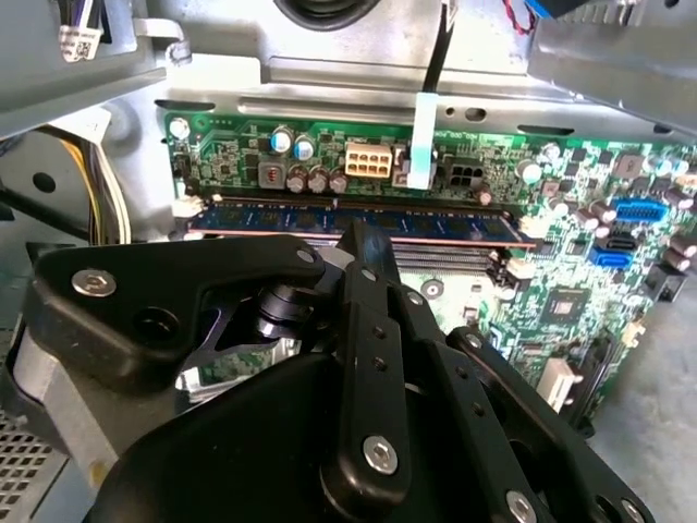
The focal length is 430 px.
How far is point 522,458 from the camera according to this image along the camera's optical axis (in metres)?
0.095

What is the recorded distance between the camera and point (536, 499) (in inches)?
2.60

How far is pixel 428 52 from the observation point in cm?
18.1

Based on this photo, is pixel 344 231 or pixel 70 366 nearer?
pixel 70 366

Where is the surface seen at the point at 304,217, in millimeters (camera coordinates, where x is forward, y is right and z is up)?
(176, -18, 18)

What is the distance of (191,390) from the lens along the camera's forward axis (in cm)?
22.7

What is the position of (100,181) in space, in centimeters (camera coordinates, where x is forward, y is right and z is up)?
(19.1, -11.0, 3.5)

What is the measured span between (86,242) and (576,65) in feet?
0.751

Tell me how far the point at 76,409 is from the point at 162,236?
16.5 cm

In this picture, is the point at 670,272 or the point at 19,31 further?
the point at 670,272

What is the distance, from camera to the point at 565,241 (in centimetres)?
20.9

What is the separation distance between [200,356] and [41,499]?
0.087 meters

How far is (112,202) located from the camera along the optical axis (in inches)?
7.87

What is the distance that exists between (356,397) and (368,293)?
0.042 metres

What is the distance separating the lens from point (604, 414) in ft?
0.877

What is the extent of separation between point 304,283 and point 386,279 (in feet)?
0.092

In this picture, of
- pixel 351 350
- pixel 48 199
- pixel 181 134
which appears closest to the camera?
pixel 351 350

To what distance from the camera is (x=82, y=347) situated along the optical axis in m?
0.063

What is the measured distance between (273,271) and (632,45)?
112mm

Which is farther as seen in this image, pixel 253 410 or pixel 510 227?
pixel 510 227

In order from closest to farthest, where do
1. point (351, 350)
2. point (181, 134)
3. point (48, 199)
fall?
point (351, 350)
point (181, 134)
point (48, 199)

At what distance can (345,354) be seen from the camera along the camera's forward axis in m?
0.082

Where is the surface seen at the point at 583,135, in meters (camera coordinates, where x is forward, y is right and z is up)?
(0.192, 0.106, 0.056)
